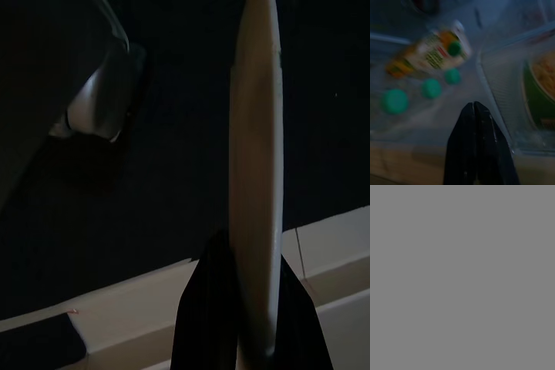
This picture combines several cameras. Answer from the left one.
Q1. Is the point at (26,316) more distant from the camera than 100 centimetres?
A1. No.

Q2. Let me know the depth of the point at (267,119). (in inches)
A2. 2.5

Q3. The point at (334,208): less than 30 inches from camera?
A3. Yes.

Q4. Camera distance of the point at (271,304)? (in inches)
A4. 2.5

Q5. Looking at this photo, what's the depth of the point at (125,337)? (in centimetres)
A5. 73.5

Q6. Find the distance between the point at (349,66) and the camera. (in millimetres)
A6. 552

